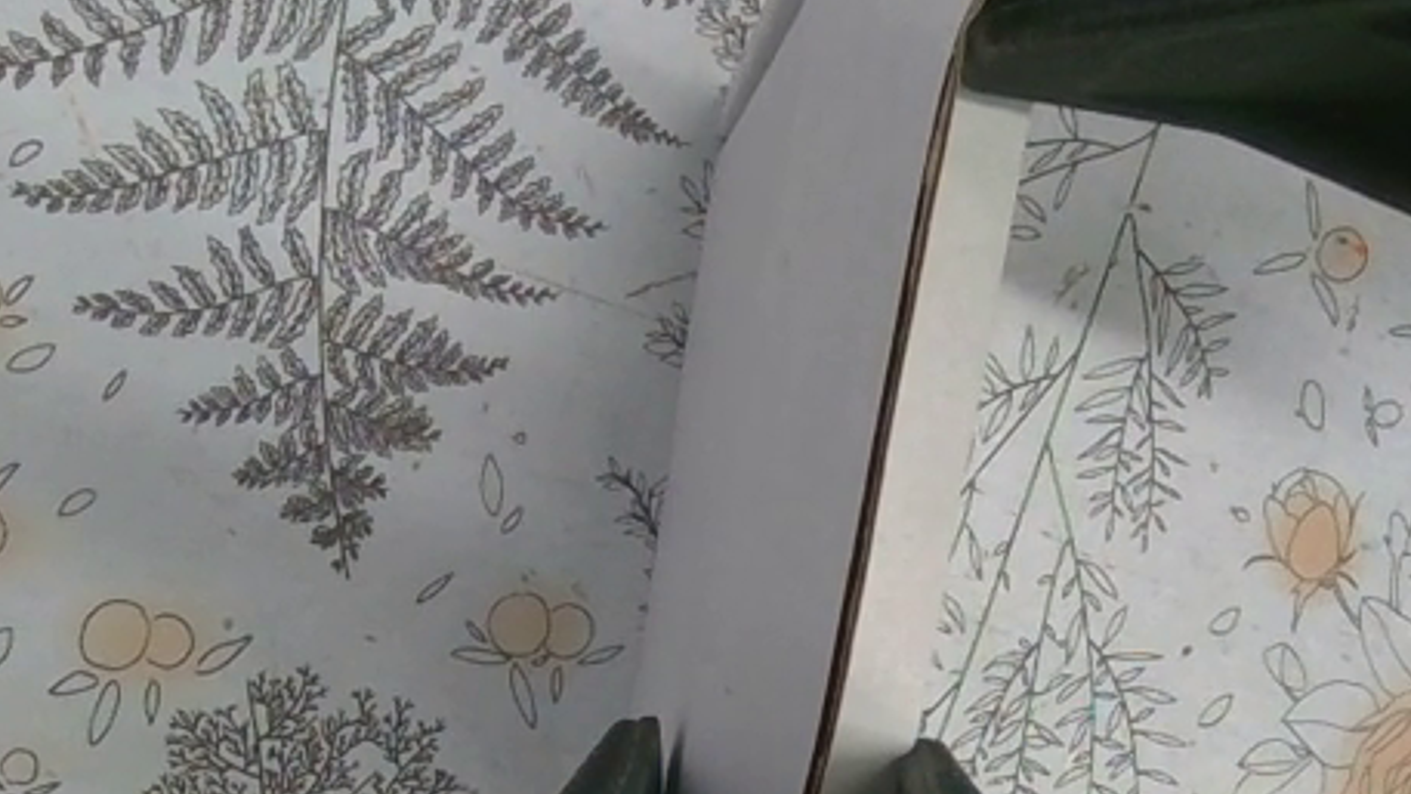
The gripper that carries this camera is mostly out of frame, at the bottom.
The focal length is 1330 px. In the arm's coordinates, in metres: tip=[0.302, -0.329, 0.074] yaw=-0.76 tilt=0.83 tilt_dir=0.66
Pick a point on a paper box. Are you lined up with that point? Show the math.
Paper box: at (869, 165)
Spot straight below the gripper: (786, 755)
Offset right in the picture ≈ 0.006 m
Offset up in the picture ≈ 0.062 m
Picture right, in the arm's axes = (cos(yaw), sin(yaw)) = (cos(-0.76), sin(-0.76)) = (0.725, -0.689)
Picture up, in the arm's axes = (-sin(yaw), cos(yaw)) = (0.689, 0.725)
Move = offset right × picture right + offset up × picture up = 0.006 × (0.725, -0.689) + 0.062 × (0.689, 0.725) = (0.047, 0.041) m
Target = tip + move = (0.302, -0.329) + (0.047, 0.041) = (0.349, -0.288) m
Distance to move = √(0.047² + 0.041²) = 0.062 m
Lined up (within 0.02 m)? 0.062 ≥ 0.02, so no
